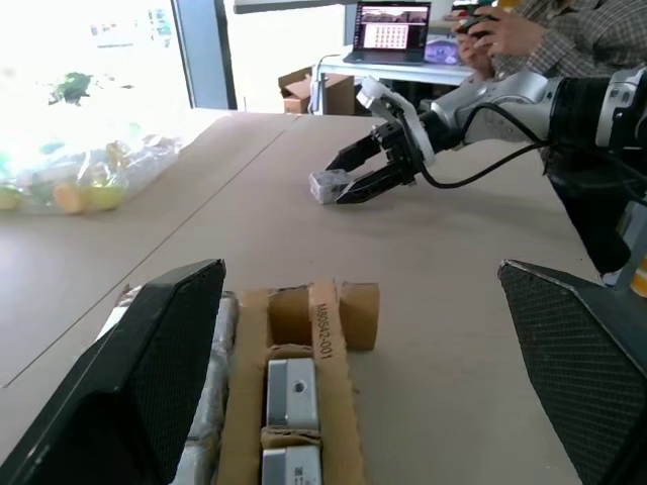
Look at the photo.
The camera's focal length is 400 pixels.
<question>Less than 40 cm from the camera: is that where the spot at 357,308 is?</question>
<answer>yes</answer>
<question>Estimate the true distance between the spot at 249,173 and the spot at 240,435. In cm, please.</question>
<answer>roughly 38.1 cm</answer>
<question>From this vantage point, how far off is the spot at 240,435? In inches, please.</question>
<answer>roughly 6.8 in</answer>
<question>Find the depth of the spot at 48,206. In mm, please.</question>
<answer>roughly 405 mm</answer>
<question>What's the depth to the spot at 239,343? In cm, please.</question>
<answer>roughly 21.7 cm</answer>
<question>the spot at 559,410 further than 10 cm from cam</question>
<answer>no</answer>
